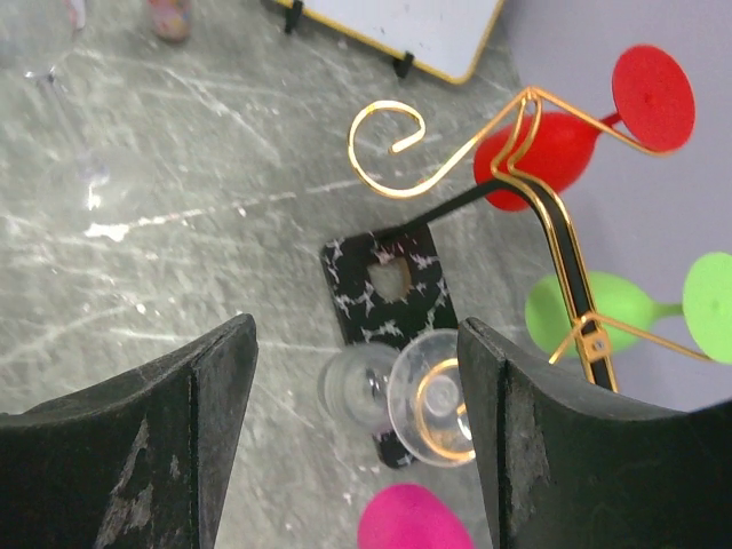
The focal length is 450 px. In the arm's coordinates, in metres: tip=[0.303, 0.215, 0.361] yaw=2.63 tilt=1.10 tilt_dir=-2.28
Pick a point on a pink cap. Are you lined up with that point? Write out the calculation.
Pink cap: pixel (405, 517)
Where the gripper would land if lowered straight down: (253, 343)
Gap right in the picture ~ 0.101 m
Gap up in the picture ~ -0.133 m
Picture right, in the arm's axes = (cos(yaw), sin(yaw)) = (cos(2.63), sin(2.63)) = (-0.872, 0.490)
Picture up, in the arm's axes = (-sin(yaw), cos(yaw)) = (-0.490, -0.872)
Move = gap right * picture right + gap up * picture up = 0.101 * (-0.872, 0.490) + (-0.133) * (-0.490, -0.872) = (-0.023, 0.165) m
Target = tip + move = (0.303, 0.215) + (-0.023, 0.165) = (0.280, 0.380) m
Length of the move = sqrt((-0.023)**2 + 0.165**2) = 0.167 m
Lined up (within 0.02 m)? 0.167 >= 0.02, so no
